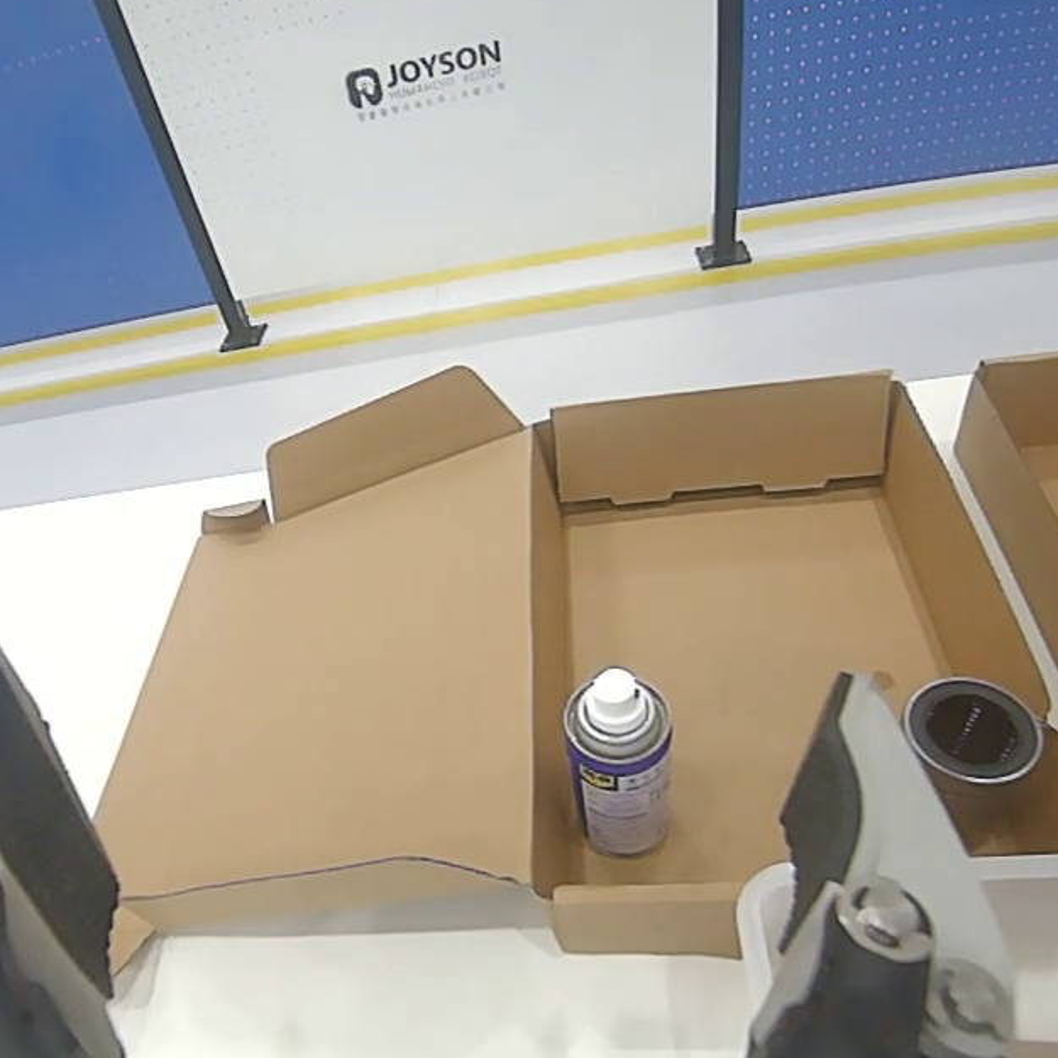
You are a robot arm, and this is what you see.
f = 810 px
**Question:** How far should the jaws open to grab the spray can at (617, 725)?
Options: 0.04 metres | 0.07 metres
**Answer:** 0.04 metres

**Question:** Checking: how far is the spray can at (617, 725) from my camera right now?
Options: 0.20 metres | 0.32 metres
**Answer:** 0.32 metres

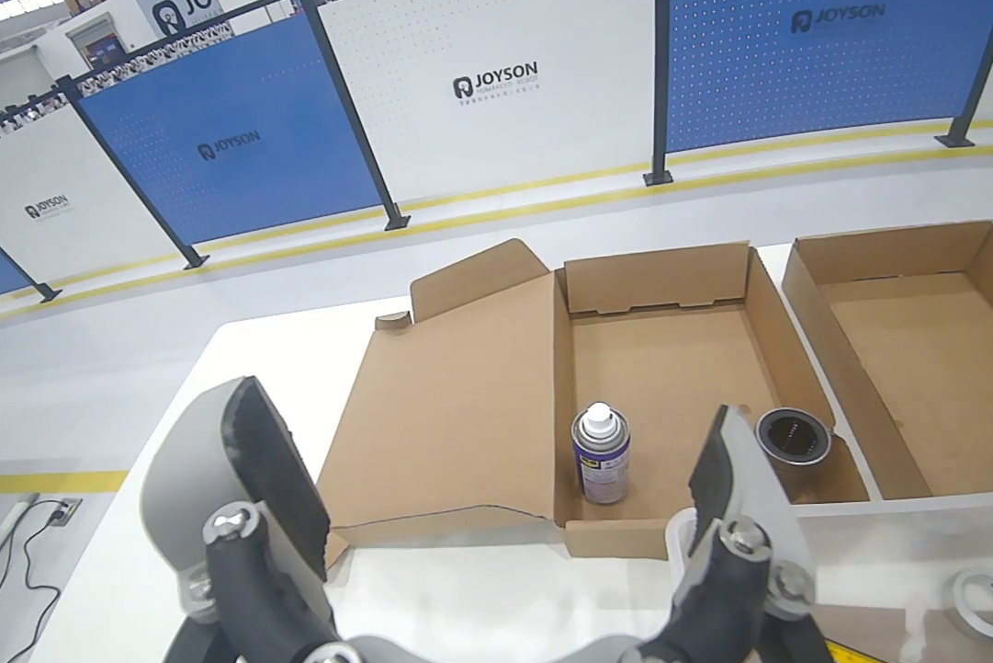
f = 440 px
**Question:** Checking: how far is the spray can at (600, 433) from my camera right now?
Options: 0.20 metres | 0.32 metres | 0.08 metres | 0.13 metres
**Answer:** 0.32 metres

